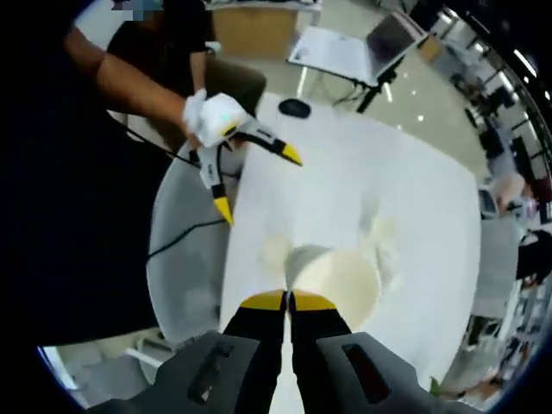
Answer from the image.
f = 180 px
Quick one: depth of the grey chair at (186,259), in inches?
Roughly 13.1in
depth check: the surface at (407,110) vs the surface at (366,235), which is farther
The surface at (407,110)
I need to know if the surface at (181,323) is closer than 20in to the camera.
Yes
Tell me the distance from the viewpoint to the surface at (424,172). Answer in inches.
Roughly 21.2in
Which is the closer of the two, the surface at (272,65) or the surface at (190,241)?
The surface at (190,241)
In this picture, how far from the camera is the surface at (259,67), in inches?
Roughly 58.8in
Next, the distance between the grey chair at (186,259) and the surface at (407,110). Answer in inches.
Roughly 108.8in
